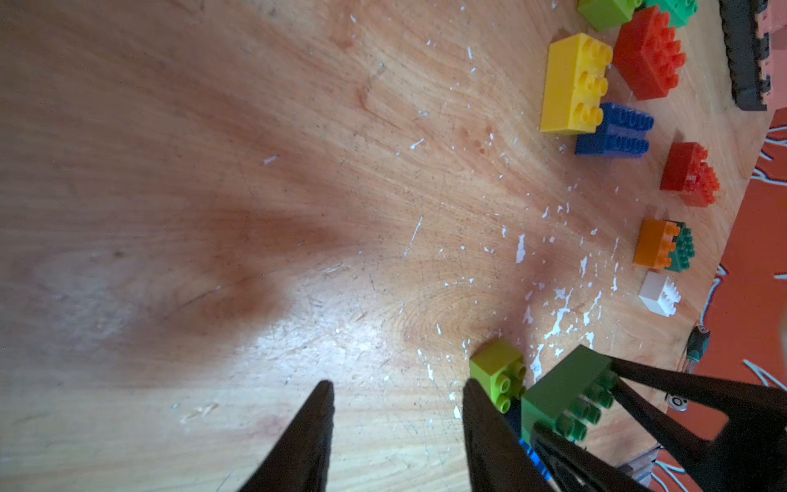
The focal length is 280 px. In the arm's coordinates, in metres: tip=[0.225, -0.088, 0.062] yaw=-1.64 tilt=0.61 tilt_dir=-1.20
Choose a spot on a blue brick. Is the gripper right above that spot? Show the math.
Blue brick: pixel (619, 137)
Where the gripper would land: (344, 330)
Error right in the picture ≈ 0.195 m
Error up in the picture ≈ 0.092 m
Picture right, in the arm's axes = (cos(yaw), sin(yaw)) = (cos(-1.64), sin(-1.64)) = (-0.069, -0.998)
Picture up, in the arm's axes = (-sin(yaw), cos(yaw)) = (0.998, -0.069)
Move = error right × picture right + error up × picture up = 0.195 × (-0.069, -0.998) + 0.092 × (0.998, -0.069) = (0.078, -0.201) m
Goal = tip + move = (0.225, -0.088) + (0.078, -0.201) = (0.303, -0.289) m
Length of the move = √(0.078² + (-0.201)²) = 0.216 m
Lined up (within 0.02 m)? 0.216 ≥ 0.02, so no
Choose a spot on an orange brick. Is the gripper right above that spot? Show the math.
Orange brick: pixel (657, 233)
Where the gripper would land: (344, 330)
Error right in the picture ≈ 0.340 m
Error up in the picture ≈ 0.010 m
Picture right, in the arm's axes = (cos(yaw), sin(yaw)) = (cos(-1.64), sin(-1.64)) = (-0.069, -0.998)
Picture up, in the arm's axes = (-sin(yaw), cos(yaw)) = (0.998, -0.069)
Move = error right × picture right + error up × picture up = 0.340 × (-0.069, -0.998) + 0.010 × (0.998, -0.069) = (-0.013, -0.340) m
Goal = tip + move = (0.225, -0.088) + (-0.013, -0.340) = (0.212, -0.428) m
Length of the move = √((-0.013)² + (-0.340)²) = 0.340 m
Lined up (within 0.02 m)? 0.340 ≥ 0.02, so no
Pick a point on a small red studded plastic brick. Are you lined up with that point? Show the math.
Small red studded plastic brick: pixel (649, 57)
Where the gripper would land: (344, 330)
Error right in the picture ≈ 0.230 m
Error up in the picture ≈ 0.145 m
Picture right, in the arm's axes = (cos(yaw), sin(yaw)) = (cos(-1.64), sin(-1.64)) = (-0.069, -0.998)
Picture up, in the arm's axes = (-sin(yaw), cos(yaw)) = (0.998, -0.069)
Move = error right × picture right + error up × picture up = 0.230 × (-0.069, -0.998) + 0.145 × (0.998, -0.069) = (0.129, -0.240) m
Goal = tip + move = (0.225, -0.088) + (0.129, -0.240) = (0.354, -0.328) m
Length of the move = √(0.129² + (-0.240)²) = 0.272 m
Lined up (within 0.02 m)? 0.272 ≥ 0.02, so no
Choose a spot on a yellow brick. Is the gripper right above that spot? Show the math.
Yellow brick: pixel (580, 57)
Where the gripper would land: (344, 330)
Error right in the picture ≈ 0.140 m
Error up in the picture ≈ 0.130 m
Picture right, in the arm's axes = (cos(yaw), sin(yaw)) = (cos(-1.64), sin(-1.64)) = (-0.069, -0.998)
Picture up, in the arm's axes = (-sin(yaw), cos(yaw)) = (0.998, -0.069)
Move = error right × picture right + error up × picture up = 0.140 × (-0.069, -0.998) + 0.130 × (0.998, -0.069) = (0.120, -0.149) m
Goal = tip + move = (0.225, -0.088) + (0.120, -0.149) = (0.345, -0.237) m
Length of the move = √(0.120² + (-0.149)²) = 0.191 m
Lined up (within 0.02 m)? 0.191 ≥ 0.02, so no
